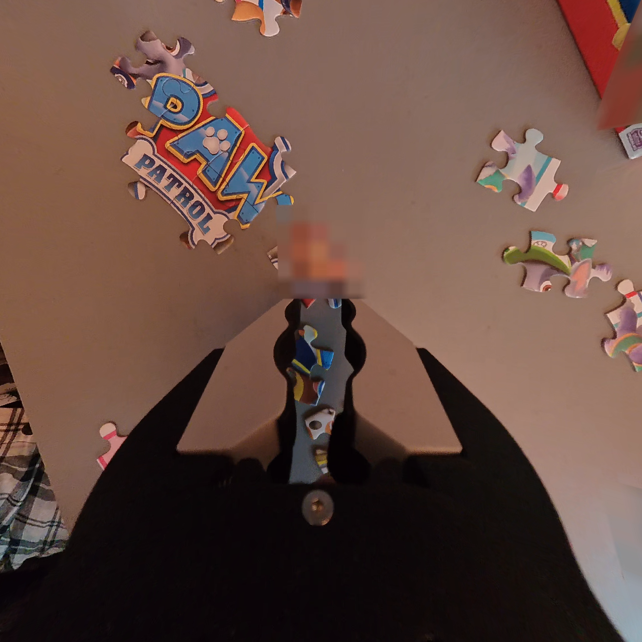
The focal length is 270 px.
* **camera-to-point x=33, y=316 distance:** 15.5 cm
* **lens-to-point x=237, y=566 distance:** 4.2 cm
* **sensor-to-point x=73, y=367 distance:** 15.5 cm
